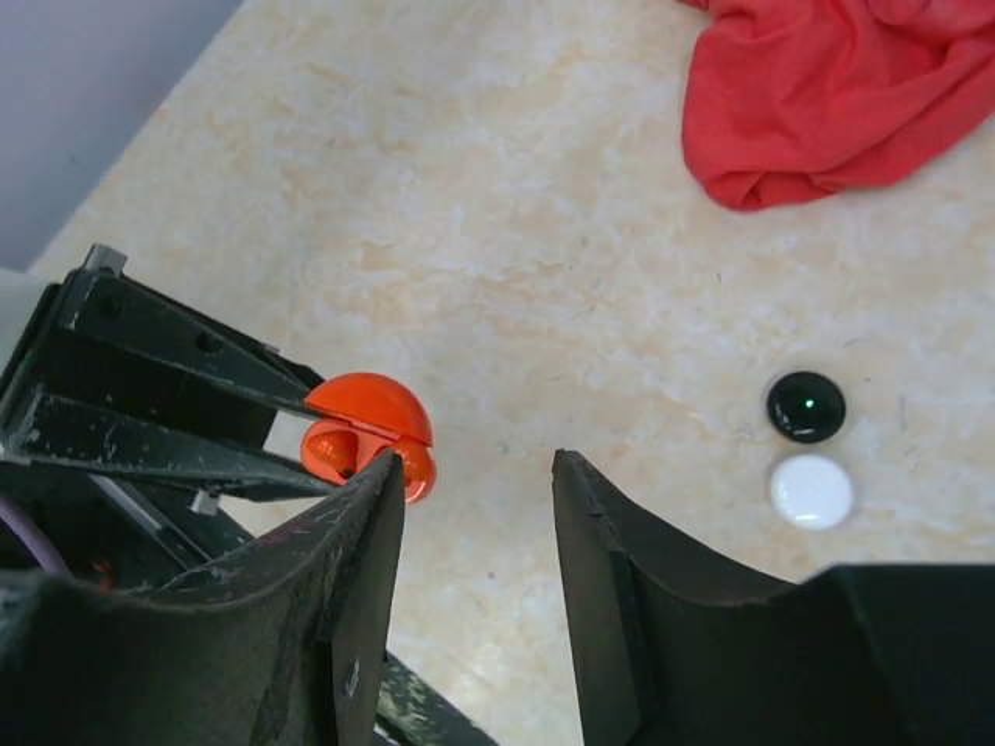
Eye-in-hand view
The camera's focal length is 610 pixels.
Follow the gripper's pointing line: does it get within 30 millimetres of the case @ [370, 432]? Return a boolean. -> False
